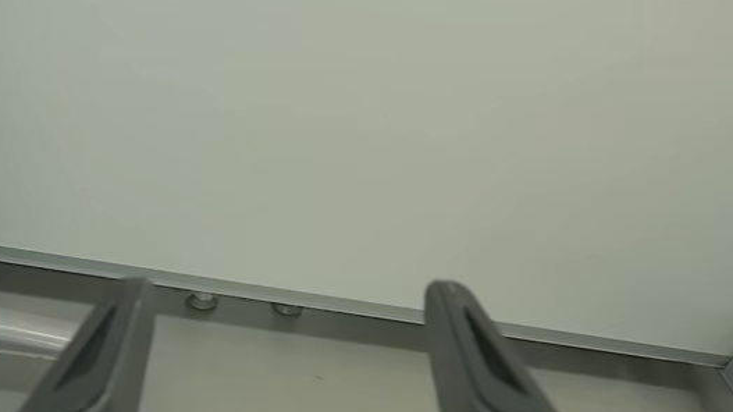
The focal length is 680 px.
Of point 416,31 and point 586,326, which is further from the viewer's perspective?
point 586,326

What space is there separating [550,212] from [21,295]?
23.02 inches

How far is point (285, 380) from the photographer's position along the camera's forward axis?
734 mm

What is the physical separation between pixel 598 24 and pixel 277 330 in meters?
0.464

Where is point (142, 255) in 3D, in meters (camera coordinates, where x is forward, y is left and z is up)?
(0.692, 0.235, -0.051)

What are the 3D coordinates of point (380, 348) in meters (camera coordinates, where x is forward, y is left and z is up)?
(0.829, -0.018, -0.175)

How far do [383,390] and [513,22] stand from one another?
408mm

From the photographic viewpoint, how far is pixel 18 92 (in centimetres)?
58.3

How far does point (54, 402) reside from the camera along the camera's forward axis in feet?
0.241

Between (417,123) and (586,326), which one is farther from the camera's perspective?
(586,326)

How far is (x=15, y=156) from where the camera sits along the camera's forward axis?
615 mm

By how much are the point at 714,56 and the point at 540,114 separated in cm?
15.8

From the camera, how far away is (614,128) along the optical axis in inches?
27.26

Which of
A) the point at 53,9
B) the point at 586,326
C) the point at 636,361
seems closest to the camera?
the point at 53,9

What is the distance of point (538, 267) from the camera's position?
0.769 meters

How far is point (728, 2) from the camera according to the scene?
64.3 cm

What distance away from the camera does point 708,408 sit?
90.5cm

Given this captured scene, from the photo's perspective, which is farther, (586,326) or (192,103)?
(586,326)

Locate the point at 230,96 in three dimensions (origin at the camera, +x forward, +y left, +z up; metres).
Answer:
(0.617, 0.123, 0.100)

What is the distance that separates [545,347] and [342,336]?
0.283 m

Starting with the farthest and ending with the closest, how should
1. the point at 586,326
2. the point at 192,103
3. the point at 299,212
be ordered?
the point at 586,326, the point at 299,212, the point at 192,103

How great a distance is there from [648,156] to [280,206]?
366 mm

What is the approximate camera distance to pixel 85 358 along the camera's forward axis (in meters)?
0.083
